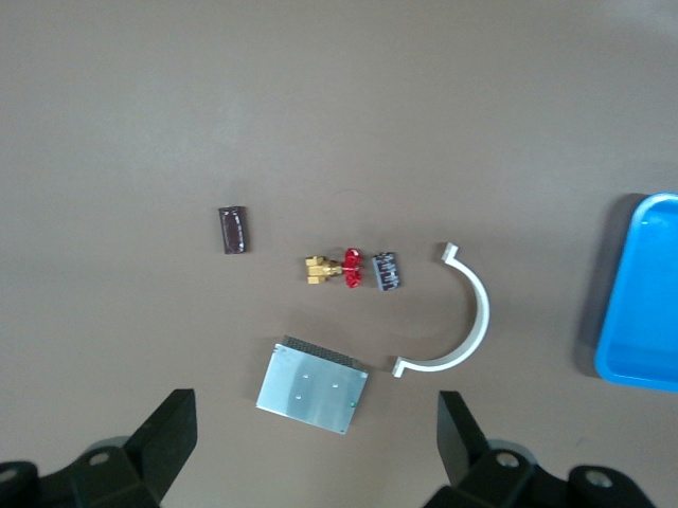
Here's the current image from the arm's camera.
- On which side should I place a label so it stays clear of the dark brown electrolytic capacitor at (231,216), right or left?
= right
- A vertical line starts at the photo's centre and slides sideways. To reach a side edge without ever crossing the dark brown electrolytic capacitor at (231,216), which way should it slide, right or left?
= right
